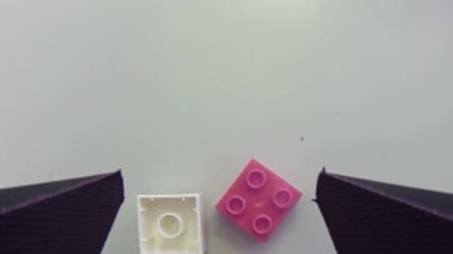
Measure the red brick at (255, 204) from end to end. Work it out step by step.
Physical size ≈ 3.1 cm
Edges: (239, 227), (278, 175)
Size in pixels = sqrt((278 - 239)^2 + (227 - 175)^2) = 65 px
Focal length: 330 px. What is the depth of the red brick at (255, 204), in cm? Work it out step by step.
Distance from the camera = focal length * physical size / size in pixels = 330 * 3.1 / 65 = 15.7 cm
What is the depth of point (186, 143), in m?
0.182
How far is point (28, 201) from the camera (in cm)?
6.3
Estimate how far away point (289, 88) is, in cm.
18.5
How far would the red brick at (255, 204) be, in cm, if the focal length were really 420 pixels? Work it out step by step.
Distance from the camera = focal length * physical size / size in pixels = 420 * 3.1 / 65 = 20.0 cm
